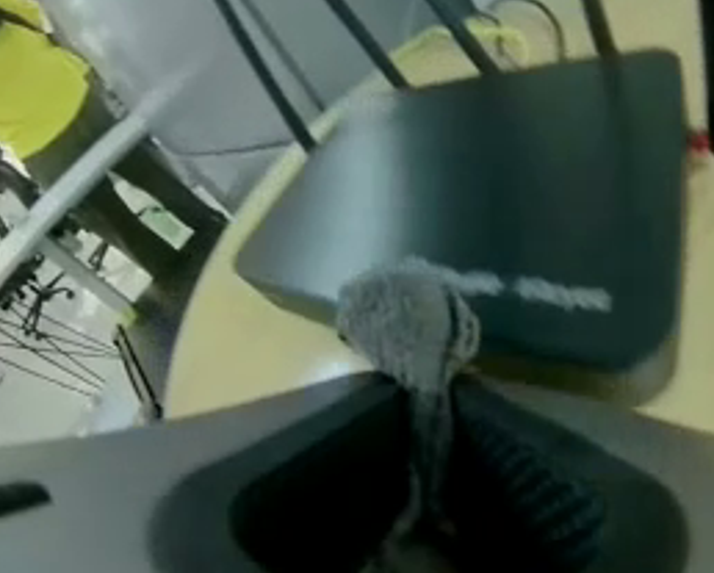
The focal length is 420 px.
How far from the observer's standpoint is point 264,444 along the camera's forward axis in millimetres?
78

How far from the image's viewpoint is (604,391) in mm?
130

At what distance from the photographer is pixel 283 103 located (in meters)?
0.303

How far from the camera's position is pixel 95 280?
4.082ft

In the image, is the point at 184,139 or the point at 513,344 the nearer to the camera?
the point at 513,344

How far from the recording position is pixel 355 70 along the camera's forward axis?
56.3 cm

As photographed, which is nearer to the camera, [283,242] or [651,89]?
[651,89]

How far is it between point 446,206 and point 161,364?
79.3cm

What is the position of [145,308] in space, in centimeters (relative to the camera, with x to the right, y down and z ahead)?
(-50.9, 7.1, 101.1)

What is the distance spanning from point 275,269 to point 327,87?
38.6cm

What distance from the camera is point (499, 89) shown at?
21.9cm

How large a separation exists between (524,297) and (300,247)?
141 mm

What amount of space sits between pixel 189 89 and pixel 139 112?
0.301m

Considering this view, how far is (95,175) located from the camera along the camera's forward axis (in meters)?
0.931

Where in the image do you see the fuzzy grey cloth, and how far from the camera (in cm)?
(413, 322), 11.0 cm

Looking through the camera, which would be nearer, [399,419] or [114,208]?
[399,419]

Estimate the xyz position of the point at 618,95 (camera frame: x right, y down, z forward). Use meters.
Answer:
(0.127, -0.087, 0.161)

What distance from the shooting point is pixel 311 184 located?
28.3cm
